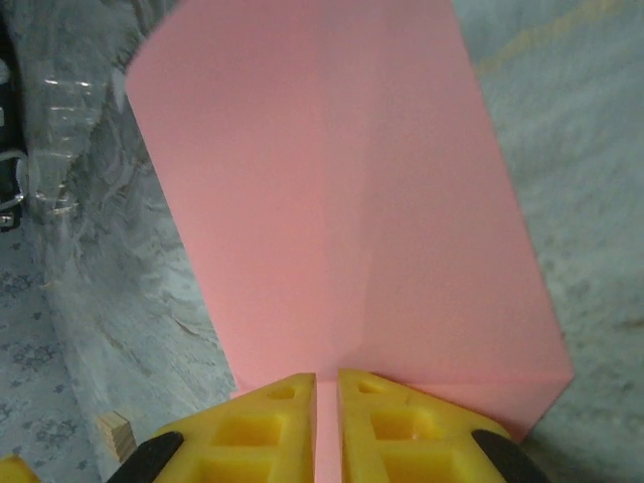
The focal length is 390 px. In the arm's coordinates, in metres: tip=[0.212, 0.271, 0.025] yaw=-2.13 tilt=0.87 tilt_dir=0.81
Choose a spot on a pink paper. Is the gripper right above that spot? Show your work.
Pink paper: at (318, 135)
Going straight down, the gripper lands at: (349, 378)
Error right in the picture ≈ -0.009 m
Error up in the picture ≈ 0.058 m
Picture right, in the arm's axes = (cos(yaw), sin(yaw)) = (cos(-2.13), sin(-2.13)) = (-0.531, -0.848)
Picture up, in the arm's axes = (-sin(yaw), cos(yaw)) = (0.848, -0.531)
Move = error right * picture right + error up * picture up = -0.009 * (-0.531, -0.848) + 0.058 * (0.848, -0.531) = (0.054, -0.023) m
Goal = tip + move = (0.212, 0.271) + (0.054, -0.023) = (0.266, 0.248) m
Distance to move = sqrt(0.054^2 + (-0.023)^2) = 0.059 m
Lined up (within 0.02 m)? 0.059 >= 0.02, so no
